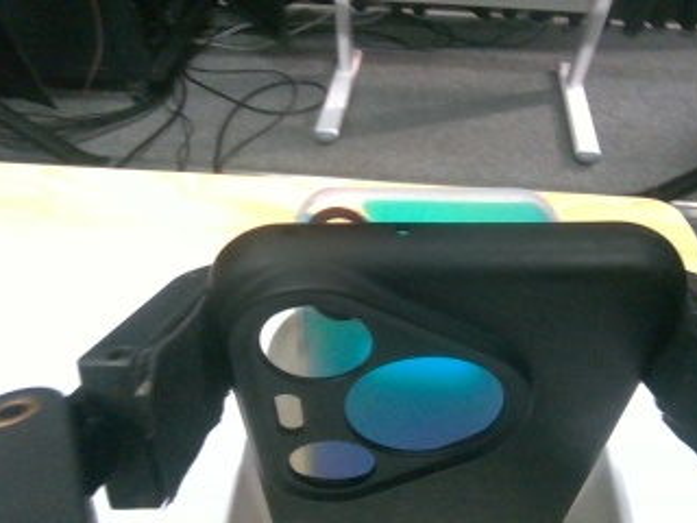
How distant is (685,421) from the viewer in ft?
0.247

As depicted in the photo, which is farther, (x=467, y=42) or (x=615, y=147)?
(x=467, y=42)

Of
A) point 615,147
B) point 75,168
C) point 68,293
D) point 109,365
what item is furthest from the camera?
point 615,147

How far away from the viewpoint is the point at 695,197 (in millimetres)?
1207

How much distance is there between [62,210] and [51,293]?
9.8cm

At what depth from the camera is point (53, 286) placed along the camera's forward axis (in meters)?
0.280

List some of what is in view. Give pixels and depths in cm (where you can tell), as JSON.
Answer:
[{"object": "teal phone", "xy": [428, 205], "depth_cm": 12.6}, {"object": "black phone case", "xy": [449, 360]}]

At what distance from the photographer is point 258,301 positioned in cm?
7.5

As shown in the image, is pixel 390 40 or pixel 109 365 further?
pixel 390 40

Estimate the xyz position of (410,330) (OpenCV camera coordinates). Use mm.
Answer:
(10, 11, 75)

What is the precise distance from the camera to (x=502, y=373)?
7.9 cm

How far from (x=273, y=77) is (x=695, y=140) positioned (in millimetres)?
1355

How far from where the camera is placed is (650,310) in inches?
2.88

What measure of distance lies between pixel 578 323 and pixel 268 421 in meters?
0.058

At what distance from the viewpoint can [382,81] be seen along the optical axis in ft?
5.182

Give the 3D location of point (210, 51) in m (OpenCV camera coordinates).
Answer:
(-0.491, -0.754, 1.731)

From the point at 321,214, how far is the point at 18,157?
155.1 centimetres

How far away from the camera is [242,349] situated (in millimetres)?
80
